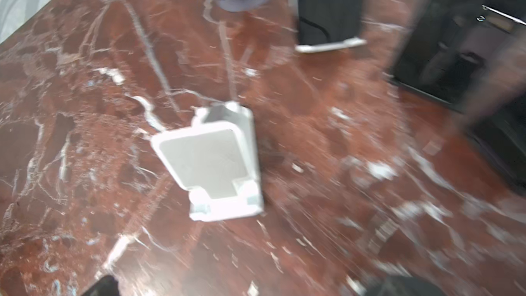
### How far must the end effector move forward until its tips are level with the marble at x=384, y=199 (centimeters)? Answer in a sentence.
The forward offset of the marble at x=384, y=199 from the gripper's fingertips along the tool axis is 12.8 cm.

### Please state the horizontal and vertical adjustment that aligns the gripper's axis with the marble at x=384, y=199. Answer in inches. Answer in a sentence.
To center the marble at x=384, y=199 on the tool axis, the gripper moves 5.1 in right and 2.6 in down.

